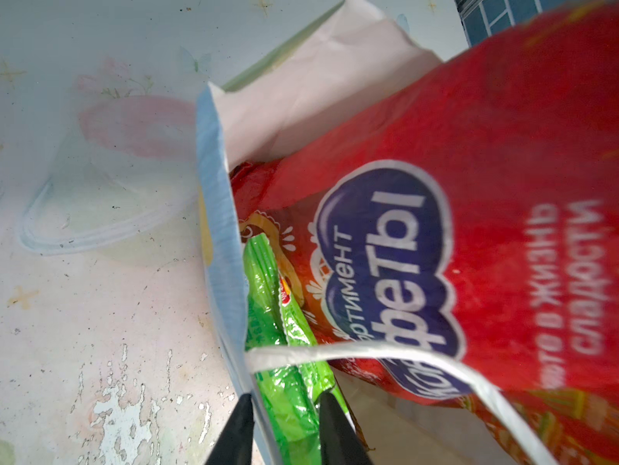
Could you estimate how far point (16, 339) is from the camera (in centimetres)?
22.0

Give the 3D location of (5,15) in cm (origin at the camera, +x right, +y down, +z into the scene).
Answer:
(-32.4, -21.7, 26.2)

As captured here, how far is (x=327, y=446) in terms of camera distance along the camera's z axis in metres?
0.071

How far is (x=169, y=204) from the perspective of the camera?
0.979 ft

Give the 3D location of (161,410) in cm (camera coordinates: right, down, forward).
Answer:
(-16.4, 18.3, 26.2)

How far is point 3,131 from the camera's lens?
243mm

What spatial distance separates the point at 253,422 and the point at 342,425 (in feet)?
0.103

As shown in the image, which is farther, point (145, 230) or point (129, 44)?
point (129, 44)

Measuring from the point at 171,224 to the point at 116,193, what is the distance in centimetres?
6.7

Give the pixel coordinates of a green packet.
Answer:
(284, 398)

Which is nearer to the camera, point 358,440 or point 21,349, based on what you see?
point 358,440

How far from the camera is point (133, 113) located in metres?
0.299

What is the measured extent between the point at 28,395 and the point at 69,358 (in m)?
0.043

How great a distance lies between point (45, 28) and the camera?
27.5cm

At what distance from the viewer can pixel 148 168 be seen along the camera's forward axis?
29.5cm

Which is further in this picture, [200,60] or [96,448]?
[200,60]

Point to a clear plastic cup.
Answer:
(103,201)

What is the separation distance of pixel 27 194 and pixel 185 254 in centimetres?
16.3

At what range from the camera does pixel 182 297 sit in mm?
288

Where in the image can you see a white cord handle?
(365, 354)
